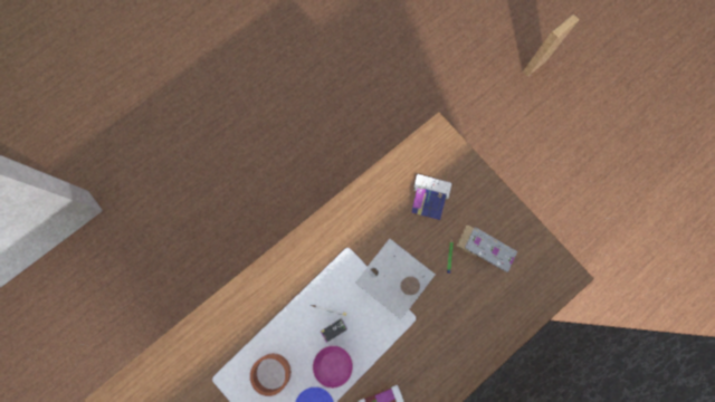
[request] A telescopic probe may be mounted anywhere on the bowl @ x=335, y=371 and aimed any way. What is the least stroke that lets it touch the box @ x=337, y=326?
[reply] 1.2 cm
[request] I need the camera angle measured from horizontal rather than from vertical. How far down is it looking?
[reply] 78 degrees
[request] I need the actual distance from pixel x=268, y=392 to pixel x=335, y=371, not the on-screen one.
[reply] 16.7 cm
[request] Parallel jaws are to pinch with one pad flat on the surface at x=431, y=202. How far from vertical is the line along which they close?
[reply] 8 degrees
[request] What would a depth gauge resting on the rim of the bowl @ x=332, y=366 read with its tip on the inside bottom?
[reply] 2.6 cm
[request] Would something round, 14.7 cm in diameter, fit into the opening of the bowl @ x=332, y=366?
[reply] nope
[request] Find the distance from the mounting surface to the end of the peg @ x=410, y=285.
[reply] 3.7 cm
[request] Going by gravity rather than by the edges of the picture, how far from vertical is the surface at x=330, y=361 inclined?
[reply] 89 degrees
